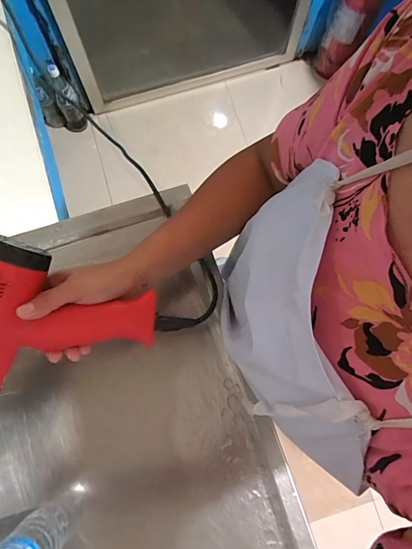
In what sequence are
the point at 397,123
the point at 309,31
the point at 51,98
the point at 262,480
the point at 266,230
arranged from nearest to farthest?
1. the point at 397,123
2. the point at 266,230
3. the point at 262,480
4. the point at 51,98
5. the point at 309,31

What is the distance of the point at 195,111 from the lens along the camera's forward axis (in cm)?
166.2

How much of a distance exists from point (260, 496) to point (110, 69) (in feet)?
5.647

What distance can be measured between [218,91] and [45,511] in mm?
1628

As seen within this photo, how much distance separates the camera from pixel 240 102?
67.37 inches

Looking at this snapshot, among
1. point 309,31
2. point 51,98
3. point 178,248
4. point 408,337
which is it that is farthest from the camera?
point 309,31

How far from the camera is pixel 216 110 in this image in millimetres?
1687

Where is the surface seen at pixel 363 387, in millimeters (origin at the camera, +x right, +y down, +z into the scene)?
(102, 73, 245)

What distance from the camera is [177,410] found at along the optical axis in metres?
0.521

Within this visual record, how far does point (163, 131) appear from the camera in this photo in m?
1.656

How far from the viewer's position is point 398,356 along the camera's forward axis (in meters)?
0.221

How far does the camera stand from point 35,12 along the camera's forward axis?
3.668ft

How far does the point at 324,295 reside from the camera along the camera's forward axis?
276mm

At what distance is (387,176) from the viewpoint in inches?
9.44

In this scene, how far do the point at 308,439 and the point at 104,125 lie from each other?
1578mm

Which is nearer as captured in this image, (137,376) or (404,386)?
(404,386)

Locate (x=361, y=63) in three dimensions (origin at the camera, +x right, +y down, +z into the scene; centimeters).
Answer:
(11.3, -15.4, 27.6)

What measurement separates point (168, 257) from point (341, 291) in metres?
0.215

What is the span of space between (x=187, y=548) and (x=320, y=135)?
51.4cm

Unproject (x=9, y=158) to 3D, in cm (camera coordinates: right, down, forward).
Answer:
(-33.3, -19.6, 64.2)

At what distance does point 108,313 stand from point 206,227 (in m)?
0.148

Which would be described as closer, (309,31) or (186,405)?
(186,405)

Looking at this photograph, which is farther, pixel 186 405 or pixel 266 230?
pixel 186 405
